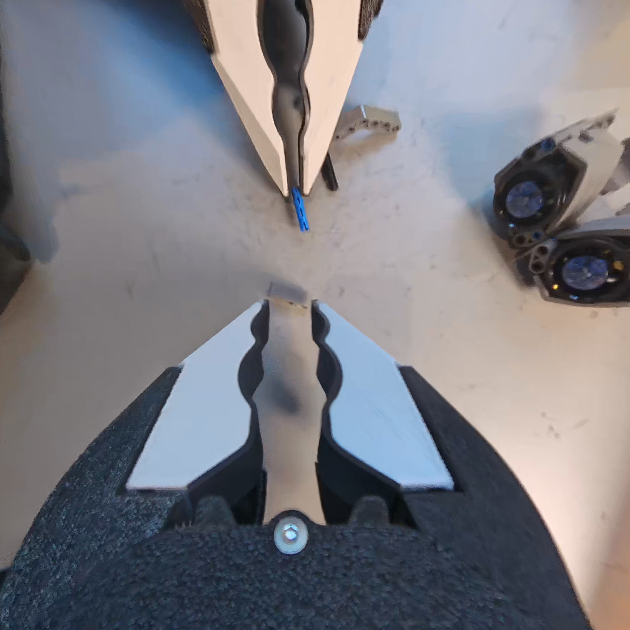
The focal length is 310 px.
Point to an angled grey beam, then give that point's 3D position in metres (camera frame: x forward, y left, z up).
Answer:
[369,123], at (0.181, -0.028, 0.104)

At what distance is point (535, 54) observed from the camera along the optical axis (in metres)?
0.21

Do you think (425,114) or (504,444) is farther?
(425,114)

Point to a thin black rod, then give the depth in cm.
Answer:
(330, 173), 18.1 cm

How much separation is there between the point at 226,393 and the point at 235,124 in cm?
17.4

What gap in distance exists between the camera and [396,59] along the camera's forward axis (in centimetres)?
20.4

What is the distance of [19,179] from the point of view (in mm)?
175

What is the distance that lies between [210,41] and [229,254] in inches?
3.49

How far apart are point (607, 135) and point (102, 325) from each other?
0.841 ft

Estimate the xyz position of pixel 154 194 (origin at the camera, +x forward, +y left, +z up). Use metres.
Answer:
(0.179, 0.094, 0.069)

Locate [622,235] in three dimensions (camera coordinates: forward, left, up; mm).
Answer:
(140, -126, 32)

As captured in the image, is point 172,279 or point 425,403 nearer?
point 425,403

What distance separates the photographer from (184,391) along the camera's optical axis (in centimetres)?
8.1

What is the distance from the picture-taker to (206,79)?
0.638 feet

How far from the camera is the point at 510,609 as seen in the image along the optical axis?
0.04 m

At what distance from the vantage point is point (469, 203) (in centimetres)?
18.9

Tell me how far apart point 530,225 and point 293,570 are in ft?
0.59

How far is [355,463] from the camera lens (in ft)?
0.22

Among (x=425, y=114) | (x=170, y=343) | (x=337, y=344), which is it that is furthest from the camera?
(x=425, y=114)
